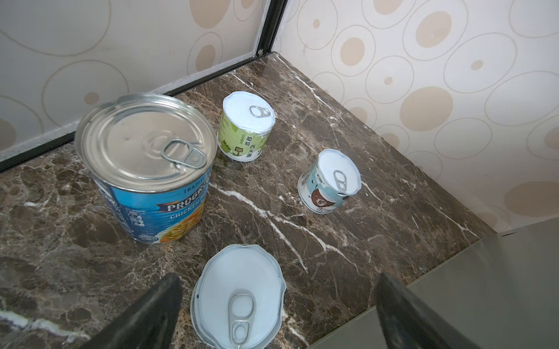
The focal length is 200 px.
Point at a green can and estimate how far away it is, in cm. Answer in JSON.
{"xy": [246, 126], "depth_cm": 25.6}
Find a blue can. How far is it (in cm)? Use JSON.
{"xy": [330, 181], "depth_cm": 26.6}
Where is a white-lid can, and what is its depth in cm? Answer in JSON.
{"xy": [239, 299], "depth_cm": 15.6}
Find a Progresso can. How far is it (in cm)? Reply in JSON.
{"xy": [145, 157], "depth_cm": 13.5}
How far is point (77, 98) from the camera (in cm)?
26.1
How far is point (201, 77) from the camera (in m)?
0.431
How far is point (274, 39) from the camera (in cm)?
55.6
